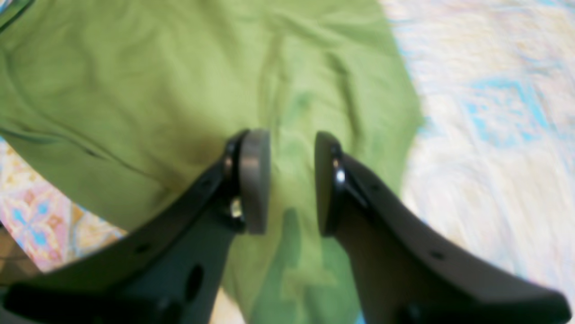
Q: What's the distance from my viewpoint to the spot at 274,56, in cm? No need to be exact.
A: Roughly 31 cm from the viewpoint.
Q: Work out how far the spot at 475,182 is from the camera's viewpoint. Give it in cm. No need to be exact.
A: 27 cm, roughly.
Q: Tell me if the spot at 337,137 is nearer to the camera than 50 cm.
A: yes
